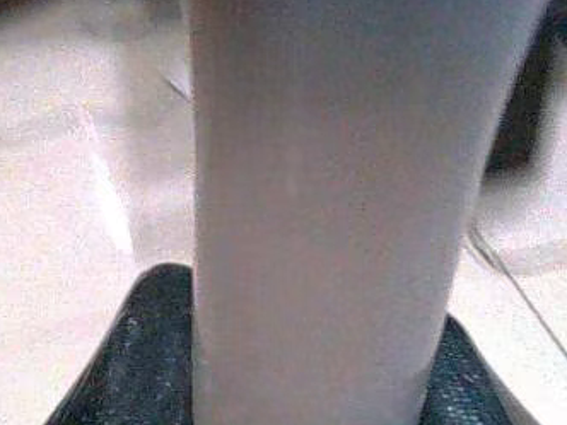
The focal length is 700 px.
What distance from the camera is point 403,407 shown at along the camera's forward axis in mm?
60

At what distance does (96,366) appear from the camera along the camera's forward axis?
0.069m

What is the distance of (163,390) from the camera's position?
6.0cm

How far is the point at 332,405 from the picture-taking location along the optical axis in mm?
56

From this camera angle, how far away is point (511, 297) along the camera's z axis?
0.960m

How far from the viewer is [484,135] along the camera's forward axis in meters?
0.061

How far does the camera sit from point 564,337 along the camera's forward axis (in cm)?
90.8
